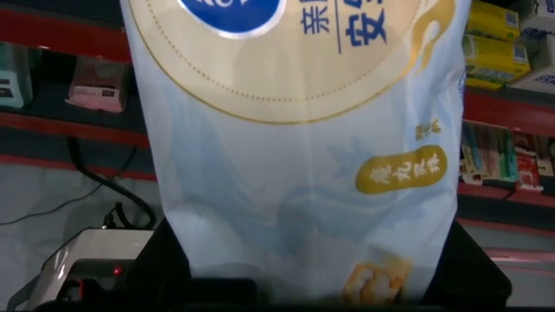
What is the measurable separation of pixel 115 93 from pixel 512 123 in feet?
2.493

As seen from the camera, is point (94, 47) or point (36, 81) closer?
point (94, 47)

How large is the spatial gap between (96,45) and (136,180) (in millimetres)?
905

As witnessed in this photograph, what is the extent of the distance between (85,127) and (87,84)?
10.4 cm

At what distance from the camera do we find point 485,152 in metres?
0.758

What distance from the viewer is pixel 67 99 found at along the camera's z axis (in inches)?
26.19

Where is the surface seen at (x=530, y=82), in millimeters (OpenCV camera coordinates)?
(304, -89, 337)

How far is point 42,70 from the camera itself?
69.2cm

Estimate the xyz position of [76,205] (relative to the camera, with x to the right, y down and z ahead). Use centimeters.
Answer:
(-77.3, 19.0, 110.9)

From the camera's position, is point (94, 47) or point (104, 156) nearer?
point (94, 47)

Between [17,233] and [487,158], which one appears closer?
[487,158]

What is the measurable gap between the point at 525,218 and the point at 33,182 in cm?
196.1

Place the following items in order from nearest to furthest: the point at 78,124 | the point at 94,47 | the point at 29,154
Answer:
1. the point at 94,47
2. the point at 78,124
3. the point at 29,154

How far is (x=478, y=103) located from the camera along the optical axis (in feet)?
1.166

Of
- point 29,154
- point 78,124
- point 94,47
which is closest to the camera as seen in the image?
point 94,47

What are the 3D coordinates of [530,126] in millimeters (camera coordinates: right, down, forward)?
(334, -40, 371)

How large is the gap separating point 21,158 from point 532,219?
6.584 ft

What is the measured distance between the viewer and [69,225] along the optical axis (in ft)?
3.602

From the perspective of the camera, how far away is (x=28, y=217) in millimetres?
1085

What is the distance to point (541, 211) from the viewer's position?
1169mm

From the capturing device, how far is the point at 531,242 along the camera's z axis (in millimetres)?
1248

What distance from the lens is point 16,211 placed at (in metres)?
1.082

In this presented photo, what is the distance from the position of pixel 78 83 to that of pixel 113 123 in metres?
0.118
